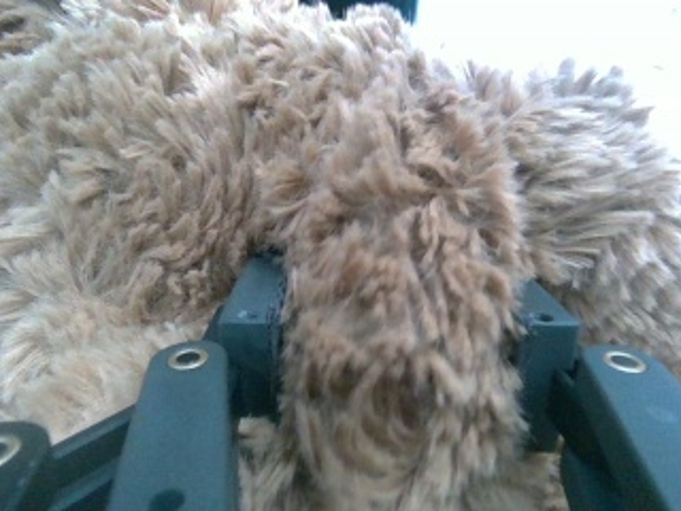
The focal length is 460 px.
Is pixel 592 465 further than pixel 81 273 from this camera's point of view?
No

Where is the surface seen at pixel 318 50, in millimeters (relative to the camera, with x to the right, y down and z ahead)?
(-4, -38, 84)

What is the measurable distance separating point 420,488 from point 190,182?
0.220 feet

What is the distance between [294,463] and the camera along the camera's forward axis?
0.243 ft

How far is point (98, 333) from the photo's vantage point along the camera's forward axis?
9.1 cm

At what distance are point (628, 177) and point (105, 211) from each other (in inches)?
3.96

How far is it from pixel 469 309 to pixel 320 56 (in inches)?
2.05

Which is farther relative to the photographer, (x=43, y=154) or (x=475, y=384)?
(x=43, y=154)

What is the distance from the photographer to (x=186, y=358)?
0.234ft

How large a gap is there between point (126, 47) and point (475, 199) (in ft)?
0.254

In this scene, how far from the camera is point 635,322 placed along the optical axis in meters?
0.086

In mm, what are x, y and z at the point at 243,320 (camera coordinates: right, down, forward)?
(-15, 10, 73)

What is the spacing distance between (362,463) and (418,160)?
0.049 meters

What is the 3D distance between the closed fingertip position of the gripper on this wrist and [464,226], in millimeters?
40

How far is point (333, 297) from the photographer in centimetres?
7.5

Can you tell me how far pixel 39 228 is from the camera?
0.095 meters

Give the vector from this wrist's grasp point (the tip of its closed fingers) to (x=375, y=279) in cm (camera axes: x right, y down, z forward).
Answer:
(-0.3, -0.3, -3.9)

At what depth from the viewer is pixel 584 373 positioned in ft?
0.228

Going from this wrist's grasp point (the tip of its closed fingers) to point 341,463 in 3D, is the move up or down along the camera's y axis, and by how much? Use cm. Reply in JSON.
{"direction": "down", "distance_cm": 2.6}

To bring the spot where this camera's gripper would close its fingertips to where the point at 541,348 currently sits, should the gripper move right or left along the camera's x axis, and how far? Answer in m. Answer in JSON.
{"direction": "right", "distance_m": 0.023}

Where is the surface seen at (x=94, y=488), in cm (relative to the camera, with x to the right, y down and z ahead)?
(-3.2, 3.1, 6.0)

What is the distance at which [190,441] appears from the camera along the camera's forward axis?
0.181ft

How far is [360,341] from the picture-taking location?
0.072 m

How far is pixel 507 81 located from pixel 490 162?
1.7 centimetres
